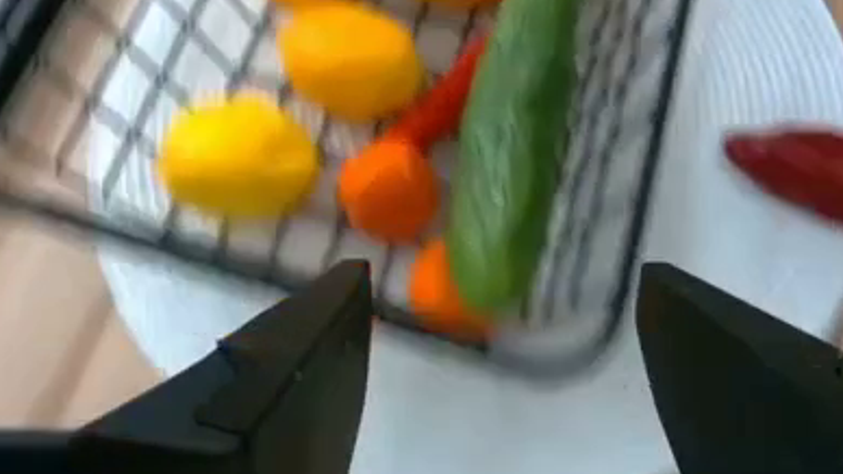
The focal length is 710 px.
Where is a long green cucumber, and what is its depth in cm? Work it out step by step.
Pixel: (513, 135)
Edges: (460, 125), (565, 142)
Apparent size = √((565 - 460)² + (142 - 125)²) = 106 px
Physical size ≈ 4.2 cm
Depth = focal length · physical size / apparent size = 710 · 4.2 / 106 = 28.1 cm
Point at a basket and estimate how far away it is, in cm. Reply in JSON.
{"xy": [18, 61], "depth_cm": 33.9}
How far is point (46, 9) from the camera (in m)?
0.350
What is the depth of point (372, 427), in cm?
28.7
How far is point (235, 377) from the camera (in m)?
0.068
